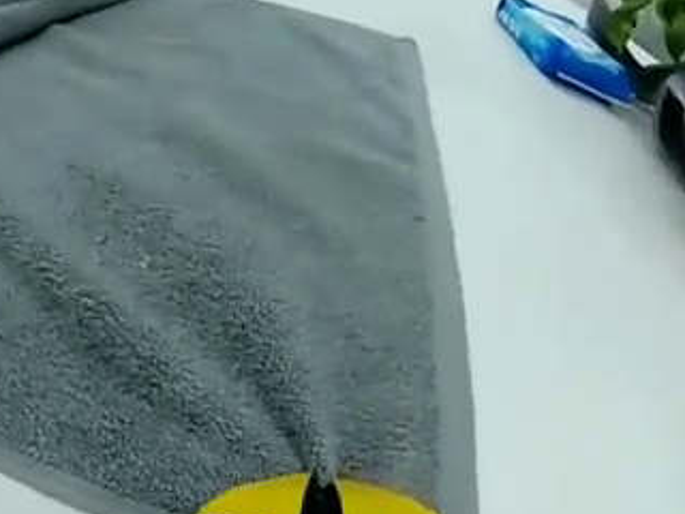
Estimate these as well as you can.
Which one is closer to the lens, the surface at <305, 161> or the surface at <609, 13>, in this image? Use a full sentence. When the surface at <305, 161> and the surface at <609, 13> are compared by distance to the camera, the closer is the surface at <305, 161>.
Could you estimate how far the surface at <437, 67> is from the camera, in mm? Use a full sentence. By my estimate, the surface at <437, 67> is 304mm from the camera.
What is the depth value of the surface at <388, 296>, in mm? Use a full sentence. In camera coordinates, the surface at <388, 296> has a depth of 155mm.
Less than 400mm from the camera: is that where the surface at <189, 9> is? True or false? True.
Is the surface at <99, 482> less than 200mm out from the lens? True or false? True.
